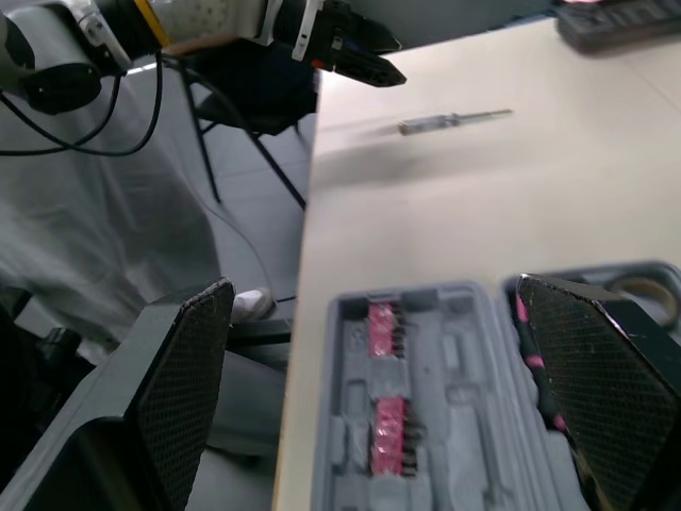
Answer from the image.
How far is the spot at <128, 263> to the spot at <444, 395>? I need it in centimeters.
72
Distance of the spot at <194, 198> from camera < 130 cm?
Yes
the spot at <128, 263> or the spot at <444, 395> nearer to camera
spot at <444, 395>
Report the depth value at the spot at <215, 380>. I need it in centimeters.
8
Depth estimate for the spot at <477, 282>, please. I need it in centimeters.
31
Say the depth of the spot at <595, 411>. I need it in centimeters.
7
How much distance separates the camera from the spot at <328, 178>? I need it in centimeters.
48
